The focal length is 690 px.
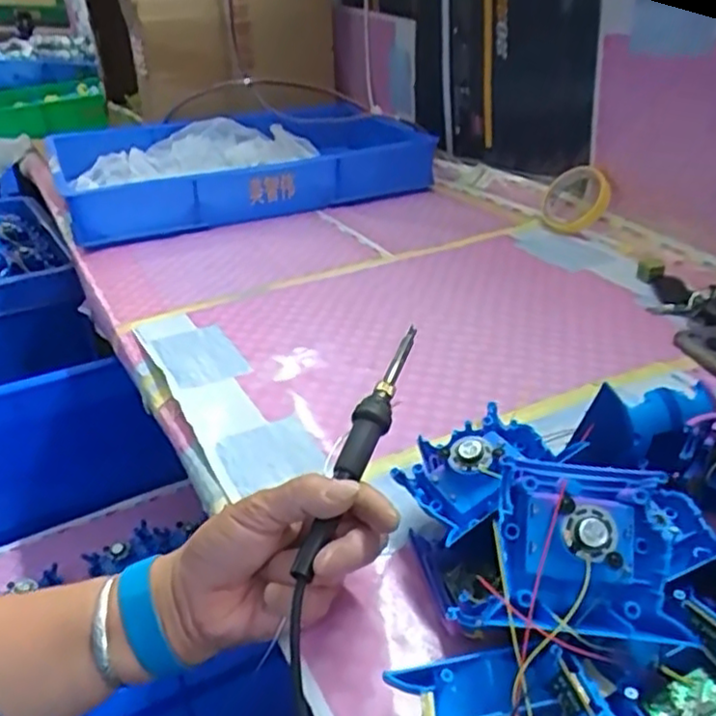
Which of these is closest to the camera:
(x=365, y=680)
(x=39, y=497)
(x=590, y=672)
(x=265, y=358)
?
(x=590, y=672)

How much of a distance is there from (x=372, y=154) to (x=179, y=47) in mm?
414

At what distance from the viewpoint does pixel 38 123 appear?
4.912 ft

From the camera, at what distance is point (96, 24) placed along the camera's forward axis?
4.610ft

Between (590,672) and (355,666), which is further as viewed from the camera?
(355,666)

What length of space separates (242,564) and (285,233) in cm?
60.2

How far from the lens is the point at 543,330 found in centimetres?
71.5

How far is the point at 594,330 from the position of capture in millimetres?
719

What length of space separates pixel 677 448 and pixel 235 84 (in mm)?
1041

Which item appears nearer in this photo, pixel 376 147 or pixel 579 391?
pixel 579 391

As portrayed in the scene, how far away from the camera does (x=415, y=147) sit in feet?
3.345

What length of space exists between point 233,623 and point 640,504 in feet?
0.728

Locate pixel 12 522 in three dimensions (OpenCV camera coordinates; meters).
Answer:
(-0.447, 0.213, 0.890)

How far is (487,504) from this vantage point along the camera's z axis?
0.378m

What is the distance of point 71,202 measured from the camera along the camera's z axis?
90.4cm

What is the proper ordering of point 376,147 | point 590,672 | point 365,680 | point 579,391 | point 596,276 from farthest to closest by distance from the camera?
point 376,147, point 596,276, point 579,391, point 365,680, point 590,672

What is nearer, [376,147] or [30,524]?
[30,524]

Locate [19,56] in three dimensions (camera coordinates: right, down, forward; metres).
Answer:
(-0.859, -0.766, 1.751)

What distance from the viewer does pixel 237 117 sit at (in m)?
1.201

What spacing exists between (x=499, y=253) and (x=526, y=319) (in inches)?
4.92

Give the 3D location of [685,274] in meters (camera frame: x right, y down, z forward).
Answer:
(0.353, -0.090, 0.742)

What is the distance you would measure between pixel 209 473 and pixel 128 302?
13.50 inches

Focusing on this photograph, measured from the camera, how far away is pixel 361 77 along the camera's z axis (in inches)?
54.21
